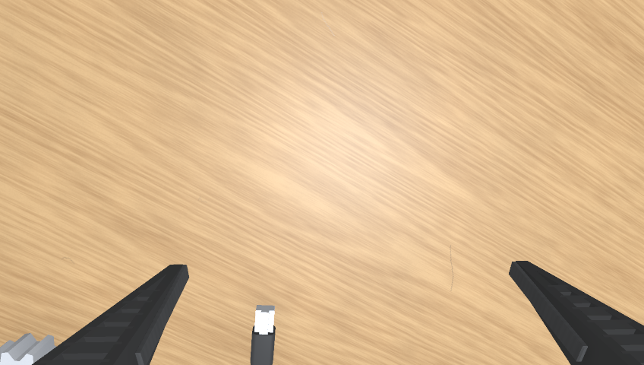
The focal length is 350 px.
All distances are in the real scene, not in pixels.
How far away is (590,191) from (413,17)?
6.49 inches

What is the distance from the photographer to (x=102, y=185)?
205 mm

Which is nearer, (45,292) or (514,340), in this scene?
(45,292)

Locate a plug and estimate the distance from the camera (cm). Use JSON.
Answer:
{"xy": [263, 336], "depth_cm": 21.8}

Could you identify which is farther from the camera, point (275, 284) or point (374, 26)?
point (275, 284)

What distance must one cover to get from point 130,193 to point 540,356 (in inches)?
11.82

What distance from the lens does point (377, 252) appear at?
22.8cm

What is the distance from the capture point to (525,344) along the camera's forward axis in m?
0.25

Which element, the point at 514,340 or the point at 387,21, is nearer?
the point at 387,21

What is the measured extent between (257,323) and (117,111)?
5.90 inches

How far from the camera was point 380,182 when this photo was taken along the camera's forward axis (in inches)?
8.67

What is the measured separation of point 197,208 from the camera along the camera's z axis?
0.21 metres

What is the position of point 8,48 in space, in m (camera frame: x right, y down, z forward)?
(-0.167, -0.072, 0.188)

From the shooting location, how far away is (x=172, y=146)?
0.671 feet

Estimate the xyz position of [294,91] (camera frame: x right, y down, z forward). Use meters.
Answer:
(-0.016, -0.053, 0.205)

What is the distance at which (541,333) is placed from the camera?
251 mm

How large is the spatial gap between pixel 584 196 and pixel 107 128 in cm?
30.2

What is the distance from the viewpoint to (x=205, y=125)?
20.4 cm
